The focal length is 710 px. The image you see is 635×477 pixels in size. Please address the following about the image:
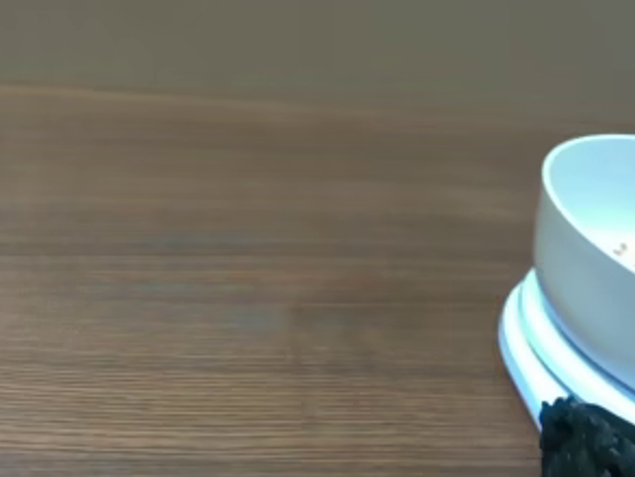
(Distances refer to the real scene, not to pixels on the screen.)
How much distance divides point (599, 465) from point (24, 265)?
34.2cm

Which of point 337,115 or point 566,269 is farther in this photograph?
point 337,115

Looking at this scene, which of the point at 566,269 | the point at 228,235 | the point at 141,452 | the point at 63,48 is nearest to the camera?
the point at 141,452

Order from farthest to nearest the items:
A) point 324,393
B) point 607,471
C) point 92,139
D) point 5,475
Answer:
point 92,139
point 324,393
point 5,475
point 607,471

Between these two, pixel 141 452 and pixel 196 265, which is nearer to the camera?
pixel 141 452

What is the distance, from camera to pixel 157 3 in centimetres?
55.1

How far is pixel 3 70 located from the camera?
21.93 inches

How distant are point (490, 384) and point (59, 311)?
0.219m

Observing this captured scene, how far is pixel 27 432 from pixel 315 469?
0.121 m

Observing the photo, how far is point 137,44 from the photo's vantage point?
567mm

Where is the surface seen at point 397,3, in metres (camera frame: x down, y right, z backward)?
(-0.198, 0.066, -0.590)

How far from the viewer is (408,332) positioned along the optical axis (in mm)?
386

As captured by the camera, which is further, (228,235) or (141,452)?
(228,235)

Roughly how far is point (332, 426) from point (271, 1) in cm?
37.4

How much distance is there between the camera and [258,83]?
60.9 centimetres

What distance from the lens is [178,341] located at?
1.145ft

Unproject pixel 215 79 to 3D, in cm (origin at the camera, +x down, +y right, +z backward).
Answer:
(-13.9, -8.9, -59.9)

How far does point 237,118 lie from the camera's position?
574 mm

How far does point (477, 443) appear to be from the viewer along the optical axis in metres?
0.333

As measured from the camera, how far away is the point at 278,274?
0.409 m

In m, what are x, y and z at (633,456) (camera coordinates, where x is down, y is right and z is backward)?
(0.024, 0.035, -0.086)

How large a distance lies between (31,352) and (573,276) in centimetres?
24.4

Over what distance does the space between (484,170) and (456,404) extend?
261mm
